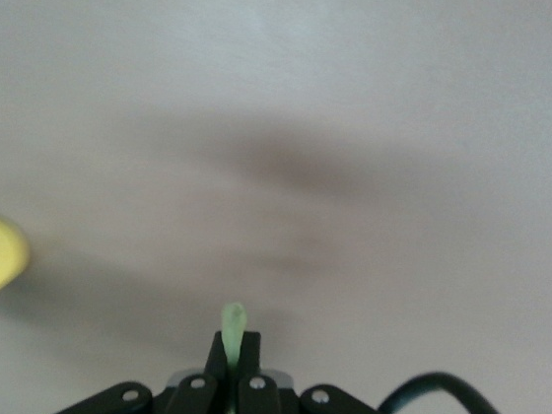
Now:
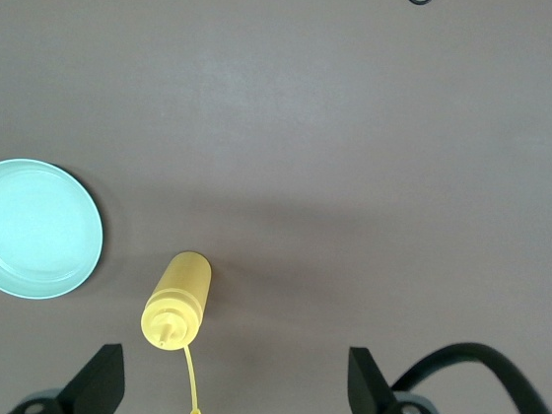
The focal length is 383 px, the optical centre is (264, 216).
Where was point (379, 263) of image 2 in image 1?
[315, 273]
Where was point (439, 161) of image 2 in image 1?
[455, 93]
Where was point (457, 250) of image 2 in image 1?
[462, 268]
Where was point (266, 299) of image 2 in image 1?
[120, 306]
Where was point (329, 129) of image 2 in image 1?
[236, 2]
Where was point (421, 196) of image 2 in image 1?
[409, 161]
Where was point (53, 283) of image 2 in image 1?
out of view
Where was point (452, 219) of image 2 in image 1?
[463, 210]
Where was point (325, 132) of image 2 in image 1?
[228, 8]
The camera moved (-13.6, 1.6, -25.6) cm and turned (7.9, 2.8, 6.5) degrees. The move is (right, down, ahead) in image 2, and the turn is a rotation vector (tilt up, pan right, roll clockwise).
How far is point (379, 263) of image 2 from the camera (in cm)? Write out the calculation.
Same point in image 1: (315, 273)
Lens distortion: small
Corrected for the turn = (315, 273) rotated by (-7.9, -2.8, -6.5) degrees = (307, 323)
Disparity in x = 307 − 379 = -72 px
Pixels from centre = 307 − 264 = 43 px
Depth = (focal length × move right − pixels from centre × move ahead) ÷ disparity = (383 × (-13.6) − 43 × (-25.6)) ÷ (-72) = (-5208.8 − (-1100.8)) ÷ (-72) = -4108 ÷ (-72) = 57.1 cm
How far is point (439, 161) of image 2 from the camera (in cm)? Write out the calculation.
Same point in image 1: (455, 93)
Lens distortion: small
Corrected for the turn = (455, 93) rotated by (-7.9, -2.8, -6.5) degrees = (415, 133)
Disparity in y = 133 − 161 = -28 px
Pixels from centre = 133 − 216 = -83 px
Depth = (focal length × move down − pixels from centre × move ahead) ÷ disparity = (383 × 1.6 − (-83) × (-25.6)) ÷ (-28) = (612.8 − 2124.8) ÷ (-28) = -1512 ÷ (-28) = 54.0 cm
